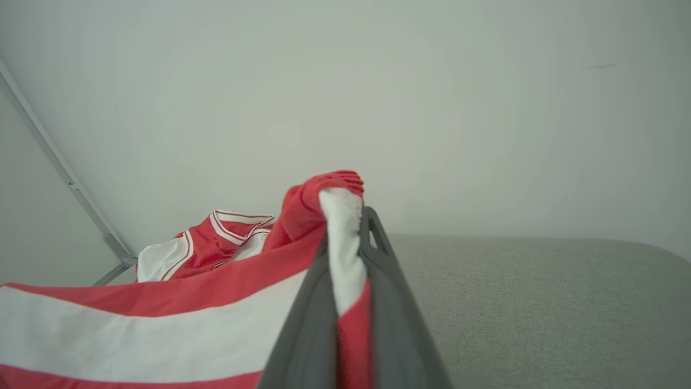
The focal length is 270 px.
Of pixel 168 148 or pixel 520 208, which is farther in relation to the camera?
pixel 168 148

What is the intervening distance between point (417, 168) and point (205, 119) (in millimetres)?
552

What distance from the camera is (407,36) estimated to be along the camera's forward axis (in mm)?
458

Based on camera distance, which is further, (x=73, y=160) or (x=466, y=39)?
(x=73, y=160)

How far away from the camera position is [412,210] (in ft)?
2.057

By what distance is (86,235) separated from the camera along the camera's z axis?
3.436ft

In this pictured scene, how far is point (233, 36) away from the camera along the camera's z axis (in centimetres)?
55.8

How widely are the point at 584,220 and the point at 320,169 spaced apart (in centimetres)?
56.2

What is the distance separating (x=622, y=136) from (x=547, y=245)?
235 mm

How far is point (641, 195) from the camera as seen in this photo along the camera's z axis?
1.488 ft

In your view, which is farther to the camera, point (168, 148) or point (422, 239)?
point (168, 148)

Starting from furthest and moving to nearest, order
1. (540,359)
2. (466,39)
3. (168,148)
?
(168,148) > (466,39) > (540,359)

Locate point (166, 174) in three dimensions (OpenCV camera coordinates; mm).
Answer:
(-581, -59, 855)

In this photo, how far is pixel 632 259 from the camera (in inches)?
13.48

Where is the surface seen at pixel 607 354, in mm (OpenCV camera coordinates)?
(261, 161, 249)

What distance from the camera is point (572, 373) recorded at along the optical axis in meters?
0.242

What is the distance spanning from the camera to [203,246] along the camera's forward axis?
50.8 cm

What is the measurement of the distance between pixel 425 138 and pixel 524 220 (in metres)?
0.272

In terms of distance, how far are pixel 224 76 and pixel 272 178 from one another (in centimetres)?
26.6

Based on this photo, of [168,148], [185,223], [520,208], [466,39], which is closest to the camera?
[466,39]

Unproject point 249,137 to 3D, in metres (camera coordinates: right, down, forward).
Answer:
(-0.244, -0.142, 0.678)

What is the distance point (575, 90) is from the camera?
16.50 inches

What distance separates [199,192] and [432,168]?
27.85 inches
